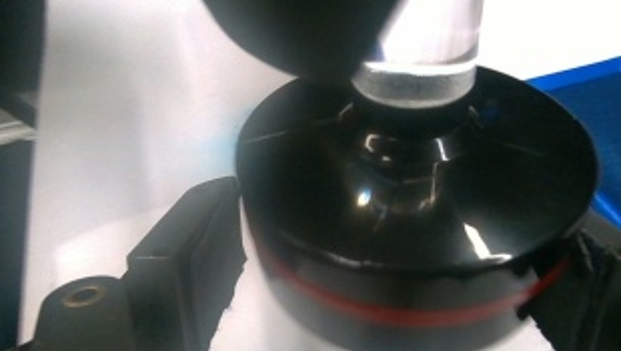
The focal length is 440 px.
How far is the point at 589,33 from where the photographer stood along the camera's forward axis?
25.1 centimetres

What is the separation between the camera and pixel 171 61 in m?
0.240

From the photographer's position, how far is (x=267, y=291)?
0.485ft

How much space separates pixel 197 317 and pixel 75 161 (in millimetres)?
146

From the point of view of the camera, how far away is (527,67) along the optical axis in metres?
0.229

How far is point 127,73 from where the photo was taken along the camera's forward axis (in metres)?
0.234

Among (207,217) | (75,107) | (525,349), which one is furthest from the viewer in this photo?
(75,107)

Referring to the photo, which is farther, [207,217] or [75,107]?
[75,107]

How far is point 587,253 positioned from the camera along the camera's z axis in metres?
0.068

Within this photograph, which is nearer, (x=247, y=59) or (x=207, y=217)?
(x=207, y=217)

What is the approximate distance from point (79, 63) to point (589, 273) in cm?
25.4

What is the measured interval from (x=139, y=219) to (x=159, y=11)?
0.522ft

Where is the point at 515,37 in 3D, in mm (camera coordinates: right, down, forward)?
(119, -80, 249)

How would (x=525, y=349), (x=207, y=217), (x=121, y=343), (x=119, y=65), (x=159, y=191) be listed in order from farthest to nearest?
(x=119, y=65) → (x=159, y=191) → (x=525, y=349) → (x=207, y=217) → (x=121, y=343)

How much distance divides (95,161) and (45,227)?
0.035 meters

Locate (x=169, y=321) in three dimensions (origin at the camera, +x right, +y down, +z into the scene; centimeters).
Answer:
(-2.3, 2.4, 7.0)

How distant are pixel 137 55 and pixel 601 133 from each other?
0.231 meters

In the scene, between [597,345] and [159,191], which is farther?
[159,191]

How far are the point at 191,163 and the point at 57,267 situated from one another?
63 millimetres

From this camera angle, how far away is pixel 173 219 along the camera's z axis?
0.081 meters

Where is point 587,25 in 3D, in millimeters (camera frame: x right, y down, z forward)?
(168, -91, 257)

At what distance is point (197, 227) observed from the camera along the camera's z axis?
78 millimetres

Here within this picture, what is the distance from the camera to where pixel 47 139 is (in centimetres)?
20.3
